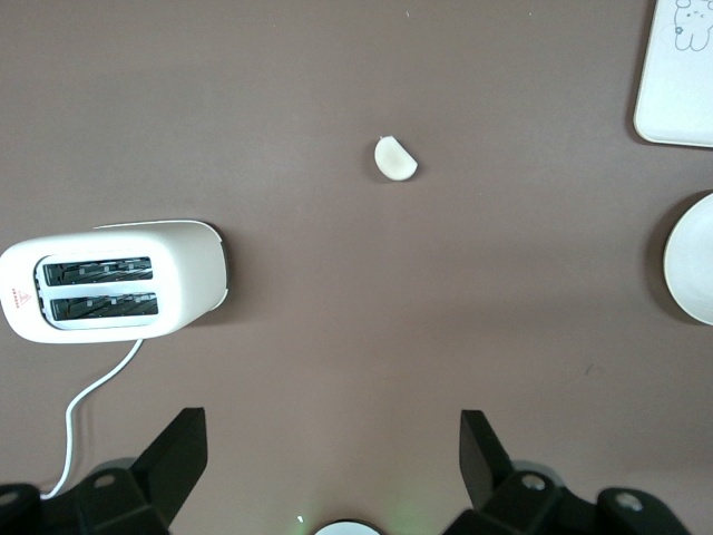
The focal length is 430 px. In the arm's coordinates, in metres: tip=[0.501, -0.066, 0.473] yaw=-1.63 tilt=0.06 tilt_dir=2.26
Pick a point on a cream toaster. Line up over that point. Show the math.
Cream toaster: pixel (113, 293)
Spot straight below the gripper: (367, 273)
Error right in the picture ≈ -0.296 m
Error up in the picture ≈ -0.002 m
Picture right, in the arm's axes = (cos(yaw), sin(yaw)) = (cos(-1.63), sin(-1.63)) = (-0.059, -0.998)
Picture up, in the arm's axes = (-sin(yaw), cos(yaw)) = (0.998, -0.059)
Move = error right · picture right + error up · picture up = -0.296 · (-0.059, -0.998) + (-0.002) · (0.998, -0.059) = (0.015, 0.296) m
New position = tip + move = (0.501, -0.066) + (0.015, 0.296) = (0.516, 0.230) m
Length of the move = √(0.015² + 0.296²) = 0.296 m
Lined up to begin with (within 0.02 m)? 0.296 ≥ 0.02, so no
